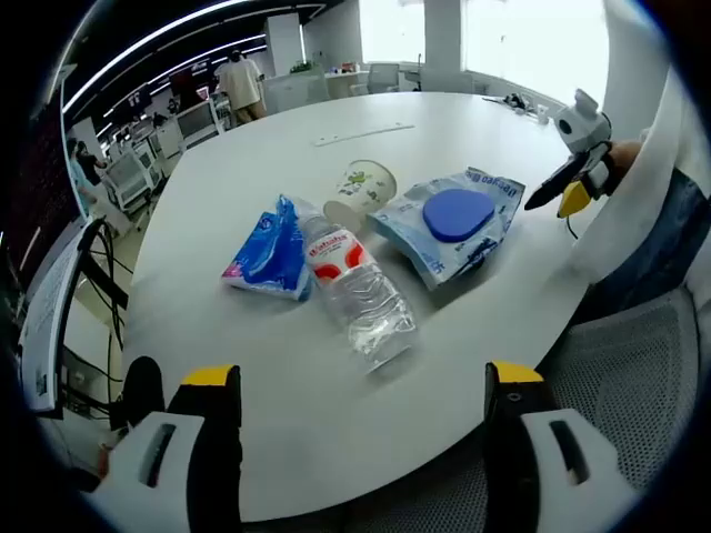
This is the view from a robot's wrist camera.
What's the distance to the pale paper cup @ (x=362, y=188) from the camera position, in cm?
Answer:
Approximately 26.0 centimeters.
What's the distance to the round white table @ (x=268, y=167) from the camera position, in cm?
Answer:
Approximately 45.1 centimeters.
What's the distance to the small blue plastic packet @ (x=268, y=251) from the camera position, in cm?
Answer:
Approximately 23.9 centimeters.
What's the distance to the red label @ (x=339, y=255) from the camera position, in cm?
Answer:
Approximately 19.3 centimeters.
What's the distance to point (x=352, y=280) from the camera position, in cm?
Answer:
Approximately 18.3 centimeters.
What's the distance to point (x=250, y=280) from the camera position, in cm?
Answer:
Approximately 21.2 centimeters.
